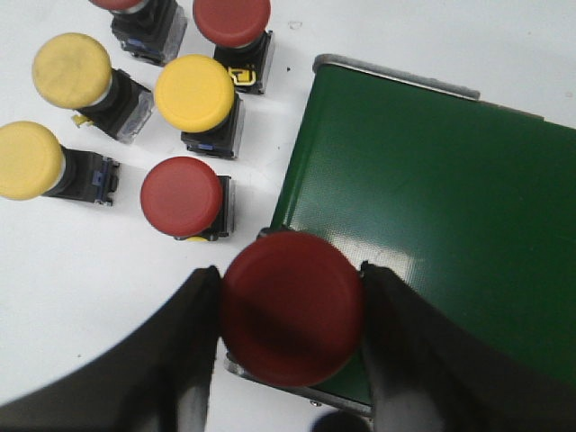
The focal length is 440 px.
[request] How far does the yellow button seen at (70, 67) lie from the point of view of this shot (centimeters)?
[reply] It's 21.4 cm away.
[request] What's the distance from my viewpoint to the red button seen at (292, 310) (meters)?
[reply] The depth is 0.112 m.
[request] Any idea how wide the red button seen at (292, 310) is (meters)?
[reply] Looks like 0.037 m.
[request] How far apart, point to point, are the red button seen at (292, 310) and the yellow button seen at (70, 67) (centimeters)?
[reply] Just about 17.3 cm.
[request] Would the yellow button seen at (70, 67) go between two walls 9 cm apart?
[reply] yes
